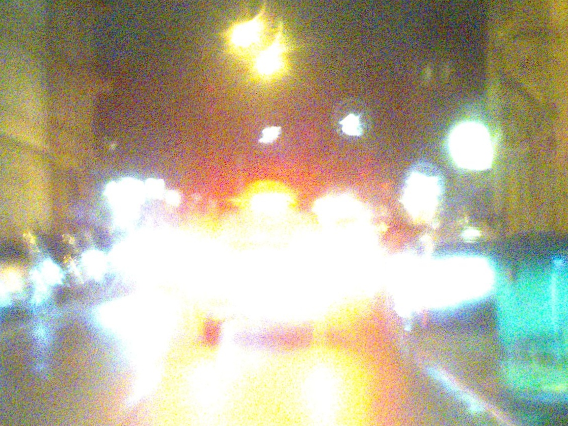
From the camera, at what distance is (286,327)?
23.5 metres

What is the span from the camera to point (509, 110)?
47.7 m

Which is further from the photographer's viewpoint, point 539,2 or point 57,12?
point 57,12

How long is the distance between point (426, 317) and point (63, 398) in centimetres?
1176

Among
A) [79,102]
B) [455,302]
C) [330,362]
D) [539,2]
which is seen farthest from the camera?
[79,102]

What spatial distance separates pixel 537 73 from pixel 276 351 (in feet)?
47.7

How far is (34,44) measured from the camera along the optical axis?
6010 centimetres

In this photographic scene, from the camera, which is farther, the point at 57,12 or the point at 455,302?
the point at 57,12

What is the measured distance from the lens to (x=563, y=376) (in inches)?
652

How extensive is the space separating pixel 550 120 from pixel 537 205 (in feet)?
12.7

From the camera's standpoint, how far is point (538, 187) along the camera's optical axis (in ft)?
137

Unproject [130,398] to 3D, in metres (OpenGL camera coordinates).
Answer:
(-1.37, -1.65, -15.65)

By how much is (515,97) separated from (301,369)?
20118 mm

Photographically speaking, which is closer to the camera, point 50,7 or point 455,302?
point 455,302

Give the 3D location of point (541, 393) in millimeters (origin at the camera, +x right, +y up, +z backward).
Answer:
(2321, -1614, -15690)

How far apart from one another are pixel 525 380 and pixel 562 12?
22062 millimetres

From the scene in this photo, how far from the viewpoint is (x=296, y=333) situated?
23472 mm

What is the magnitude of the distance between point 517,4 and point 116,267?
1267cm

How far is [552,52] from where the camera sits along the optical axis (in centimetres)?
3596

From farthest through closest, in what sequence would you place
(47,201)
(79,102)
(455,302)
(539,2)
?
(79,102) → (47,201) → (539,2) → (455,302)

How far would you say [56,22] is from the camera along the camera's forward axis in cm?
6597

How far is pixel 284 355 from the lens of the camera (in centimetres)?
2347

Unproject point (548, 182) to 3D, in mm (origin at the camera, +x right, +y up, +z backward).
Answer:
(6317, 722, -41543)
